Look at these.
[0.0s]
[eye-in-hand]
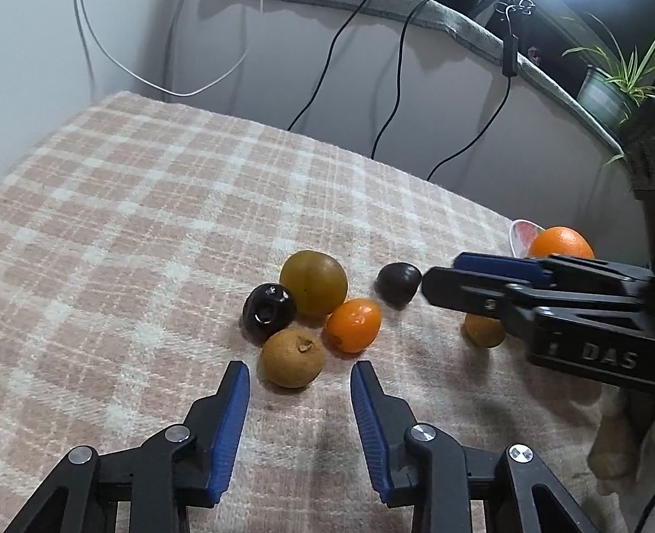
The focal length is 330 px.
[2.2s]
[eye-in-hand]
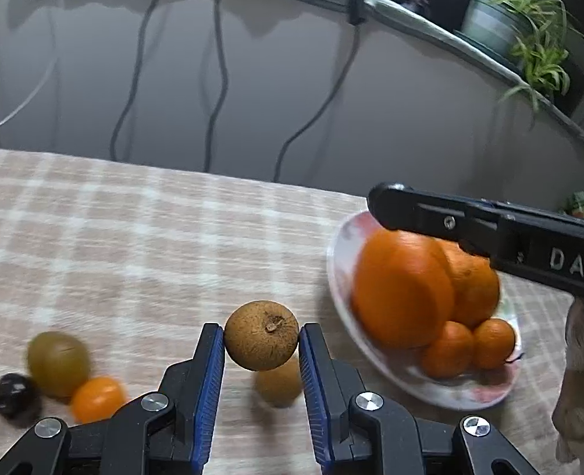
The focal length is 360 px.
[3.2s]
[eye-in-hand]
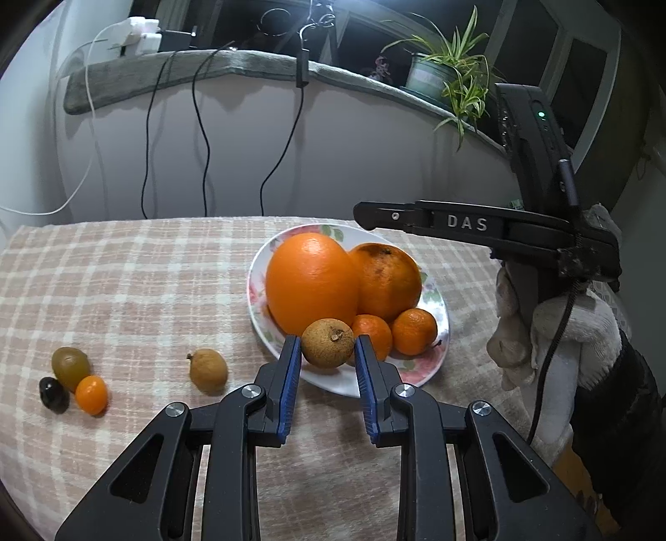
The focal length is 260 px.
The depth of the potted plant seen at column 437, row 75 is 38.9 cm.
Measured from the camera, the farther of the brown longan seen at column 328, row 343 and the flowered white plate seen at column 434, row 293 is the flowered white plate.
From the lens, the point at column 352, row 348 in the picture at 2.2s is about 22.3 cm away.
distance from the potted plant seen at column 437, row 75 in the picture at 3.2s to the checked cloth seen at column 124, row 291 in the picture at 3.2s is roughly 65.2 cm
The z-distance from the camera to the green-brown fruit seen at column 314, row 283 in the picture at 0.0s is 15.4 cm.
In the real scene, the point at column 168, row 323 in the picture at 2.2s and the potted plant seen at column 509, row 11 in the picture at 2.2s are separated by 67.3 cm, point to point.
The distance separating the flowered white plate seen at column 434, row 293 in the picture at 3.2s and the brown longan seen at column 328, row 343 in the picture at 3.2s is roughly 16.2 cm.
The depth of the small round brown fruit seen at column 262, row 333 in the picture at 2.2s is 11.3 cm.
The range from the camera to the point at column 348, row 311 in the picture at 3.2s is 16.4 cm.
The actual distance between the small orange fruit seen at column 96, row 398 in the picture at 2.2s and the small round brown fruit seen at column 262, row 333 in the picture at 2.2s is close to 8.8 cm.
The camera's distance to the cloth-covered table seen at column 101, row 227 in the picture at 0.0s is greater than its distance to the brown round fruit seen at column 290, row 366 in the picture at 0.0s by 2.9 cm.
